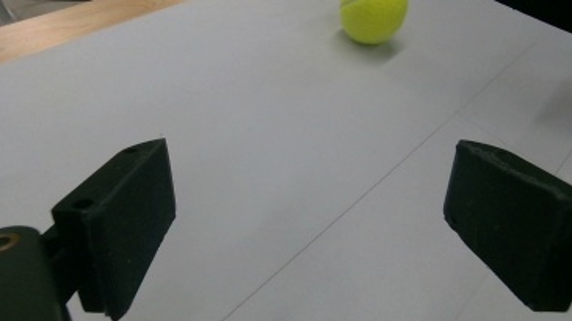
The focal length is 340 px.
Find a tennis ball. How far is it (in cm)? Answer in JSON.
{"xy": [372, 18], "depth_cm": 31.8}
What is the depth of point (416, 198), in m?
0.249
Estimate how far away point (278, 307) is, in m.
0.193
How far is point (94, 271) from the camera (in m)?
0.069
